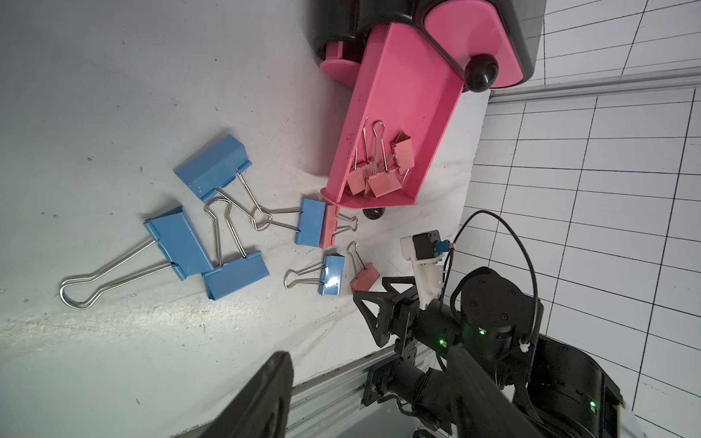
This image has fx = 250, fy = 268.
How much do the fingers need to go left or right to get in line with the salmon-pink clip at pixel x=366, y=277? Use cm. Count right as positive.
1.0
depth of the black knob at pixel x=483, y=67
Use cm.
22.5
Does aligning the hand with the small blue clip at pixel x=208, y=172 involve moving right?
nope
Robot self-check: advance 7.7 cm in gripper direction; still short of the small blue clip at pixel x=208, y=172?
yep
how far should the hand go to the side and up or down to be in front of the black knob at pixel x=483, y=67
Use cm. Positive means right and down.
(11.2, -10.3)
Estimate the vertical offset, in the tool frame, from the end-effector axis to the small blue clip at pixel x=208, y=172. Use cm. Use signs: + is down.
-3.2
Give the along-axis distance from the fingertip plane to the salmon-pink clip at pixel x=366, y=277. Use cm.
25.7
